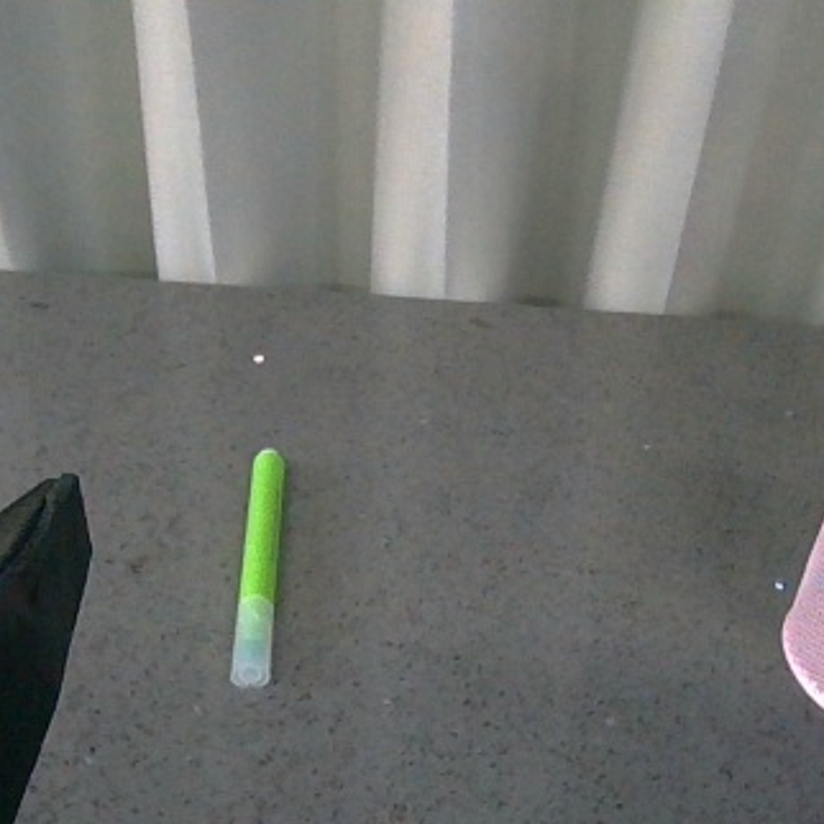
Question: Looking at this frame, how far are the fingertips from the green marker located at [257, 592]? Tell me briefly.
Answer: Measured from the fingertips, the green marker located at [257, 592] is 14.2 inches away.

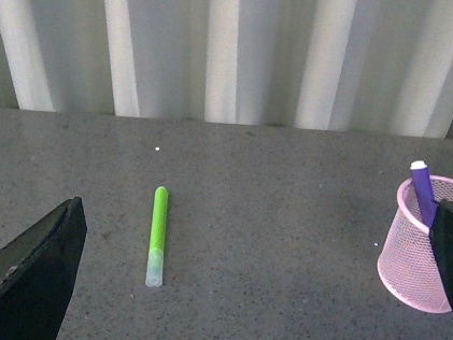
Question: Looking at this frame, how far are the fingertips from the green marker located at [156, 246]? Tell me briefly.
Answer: Measured from the fingertips, the green marker located at [156, 246] is 14.2 inches away.

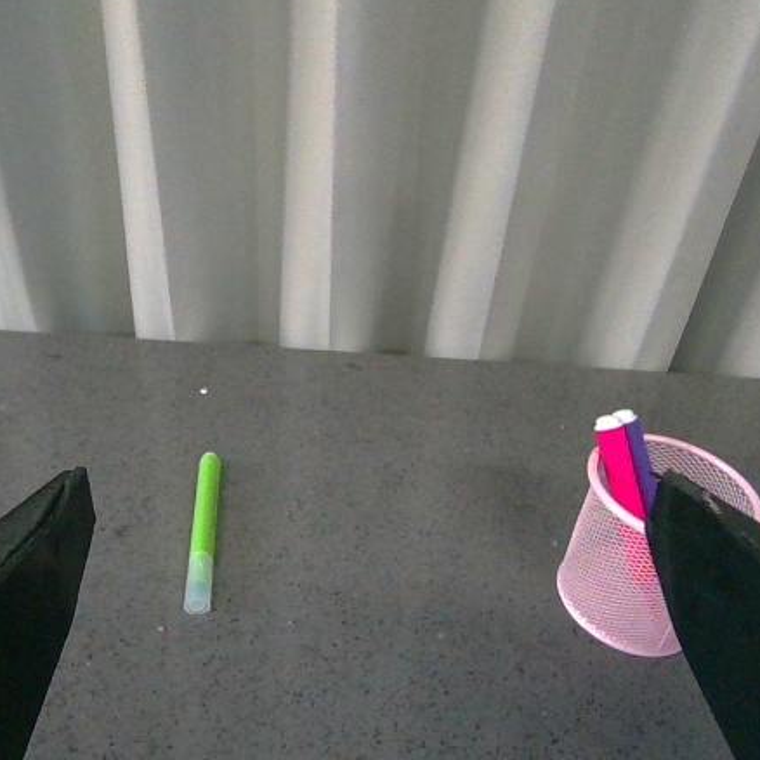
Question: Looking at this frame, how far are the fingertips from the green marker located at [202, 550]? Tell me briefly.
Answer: Measured from the fingertips, the green marker located at [202, 550] is 14.2 inches away.

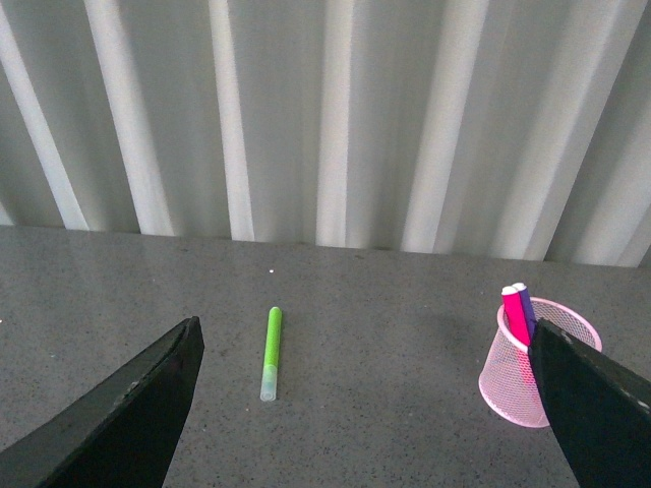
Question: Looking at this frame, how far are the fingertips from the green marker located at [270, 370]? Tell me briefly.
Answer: Measured from the fingertips, the green marker located at [270, 370] is 14.0 inches away.

